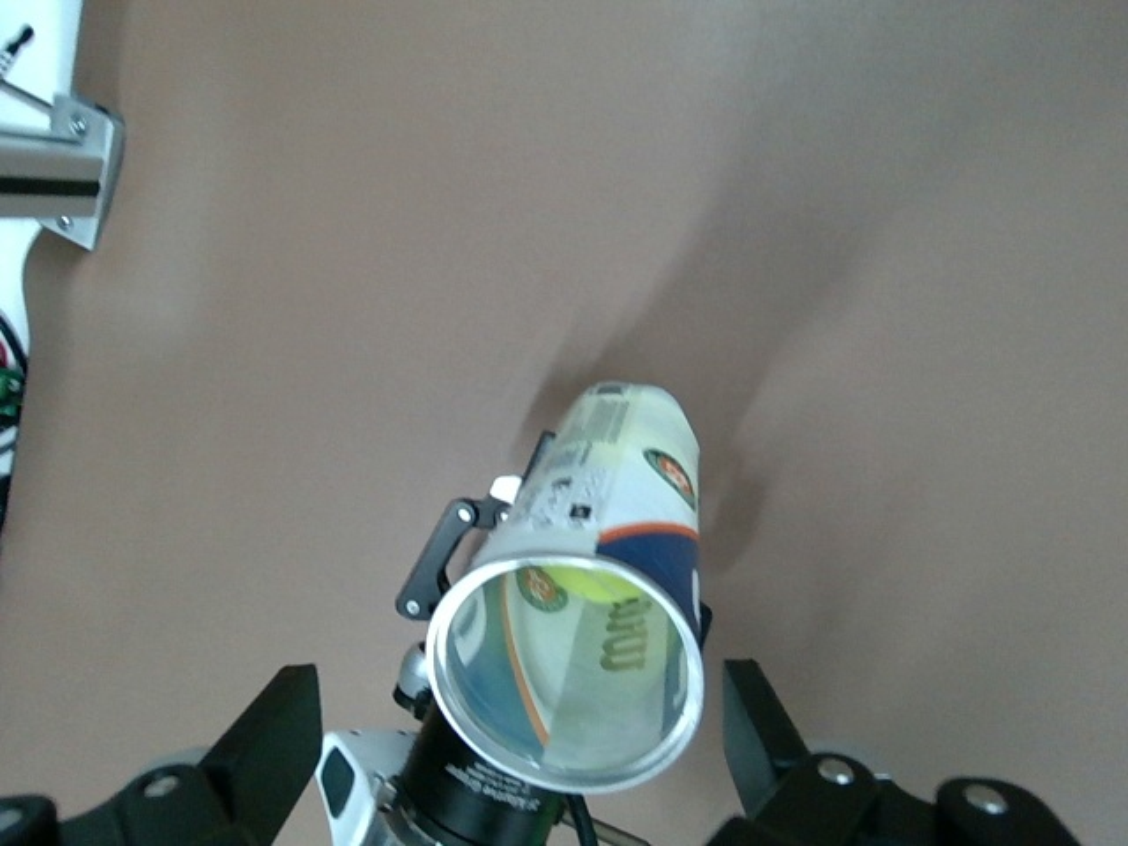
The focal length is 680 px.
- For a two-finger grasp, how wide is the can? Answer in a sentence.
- My estimate is 2.8 inches.
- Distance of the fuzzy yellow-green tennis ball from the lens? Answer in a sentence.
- It's 9.3 inches away.
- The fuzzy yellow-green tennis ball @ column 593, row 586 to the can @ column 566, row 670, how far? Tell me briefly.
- Somewhere around 1.2 inches.
